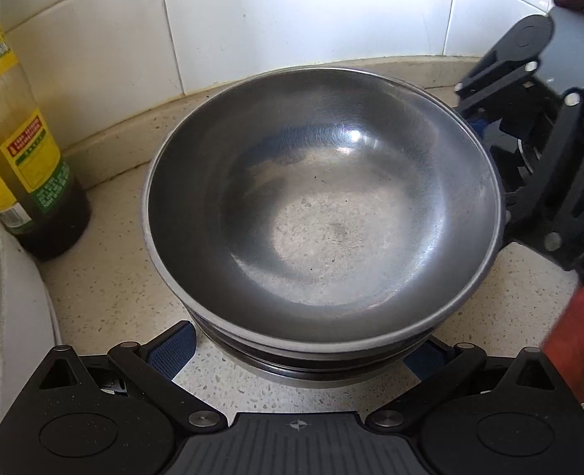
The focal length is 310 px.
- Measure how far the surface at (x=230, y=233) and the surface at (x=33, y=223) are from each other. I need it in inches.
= 5.9
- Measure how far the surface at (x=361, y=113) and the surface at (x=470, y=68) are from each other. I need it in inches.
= 14.3
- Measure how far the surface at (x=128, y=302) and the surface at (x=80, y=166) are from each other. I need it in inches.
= 5.5
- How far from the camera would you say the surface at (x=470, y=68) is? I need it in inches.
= 13.4
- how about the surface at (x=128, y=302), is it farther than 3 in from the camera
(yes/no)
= yes
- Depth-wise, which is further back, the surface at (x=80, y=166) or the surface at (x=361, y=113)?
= surface at (x=80, y=166)
